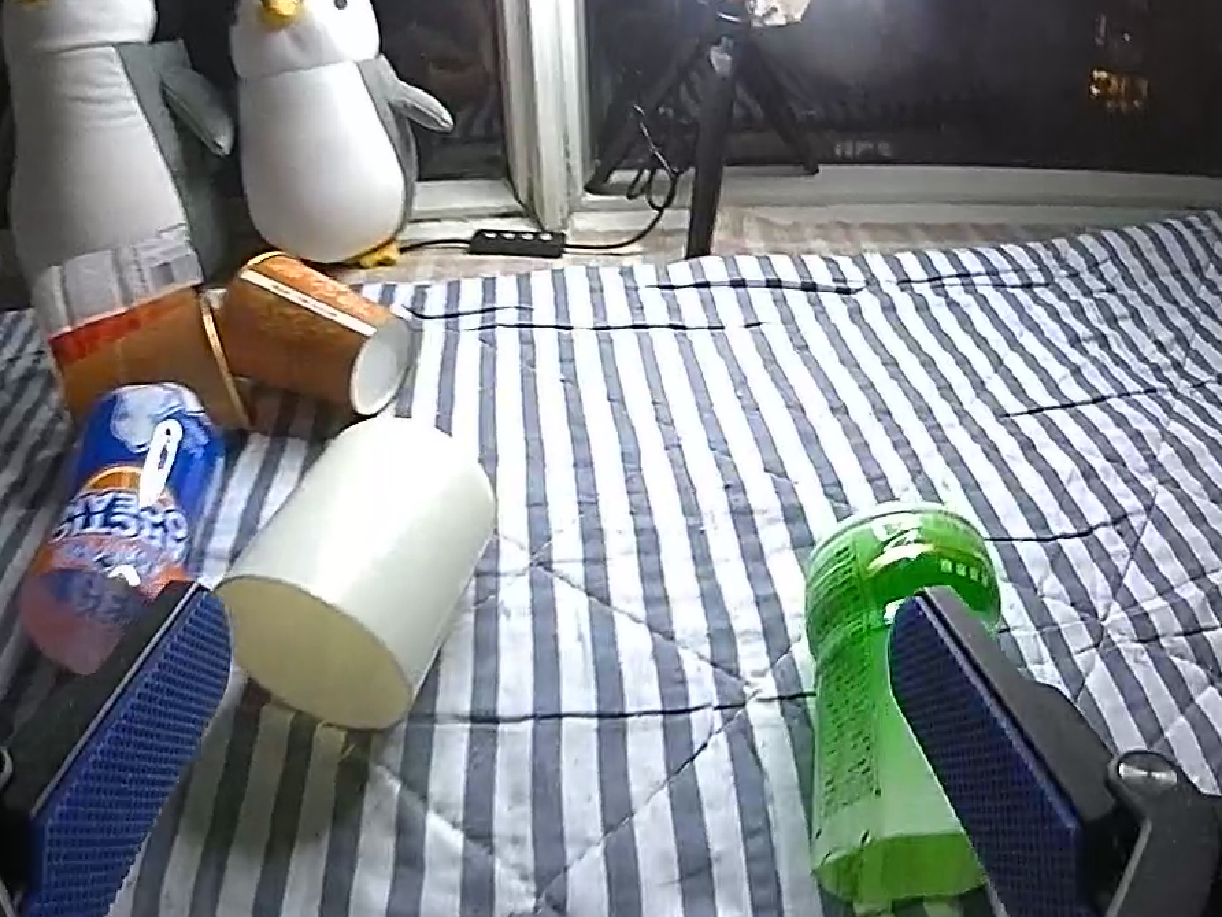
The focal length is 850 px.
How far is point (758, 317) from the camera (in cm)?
47.0
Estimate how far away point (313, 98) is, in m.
0.51
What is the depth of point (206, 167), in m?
0.55
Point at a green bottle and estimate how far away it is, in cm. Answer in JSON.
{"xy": [891, 839], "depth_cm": 16.7}
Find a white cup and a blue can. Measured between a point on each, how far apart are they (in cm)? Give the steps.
White cup: pixel (343, 598), depth ~ 22.9 cm
Blue can: pixel (152, 450), depth ~ 30.3 cm
Gap in the image plane ~ 10.2 cm
Depth gap = 30.3 - 22.9 = 7.4 cm
Distance = sqrt(gap in the image plane**2 + depth gap**2) = sqrt(10.2**2 + 7.4**2) = 12.6 cm
